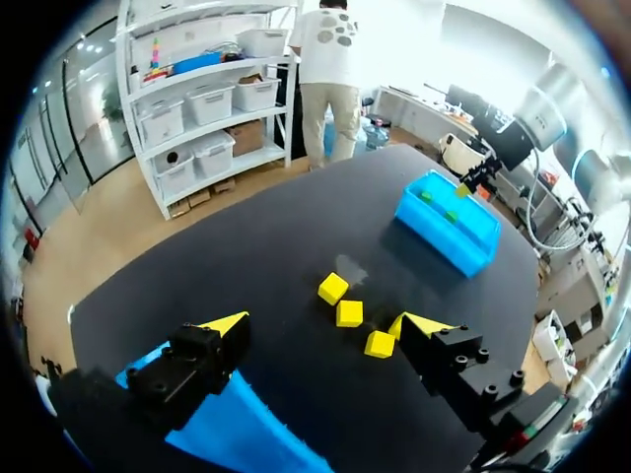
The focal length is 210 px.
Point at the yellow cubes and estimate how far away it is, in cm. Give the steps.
Location: (350, 311)
Edge pixels: (336, 313), (362, 313)
Size in the image = 362 - 336 = 26 px
Physical size ≈ 3.4 cm
Distance from the camera = focal length · physical size / size in the image = 210 · 3.4 / 26 = 27.5 cm
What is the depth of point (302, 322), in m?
0.272
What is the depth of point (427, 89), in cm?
217.0
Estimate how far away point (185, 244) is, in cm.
31.7
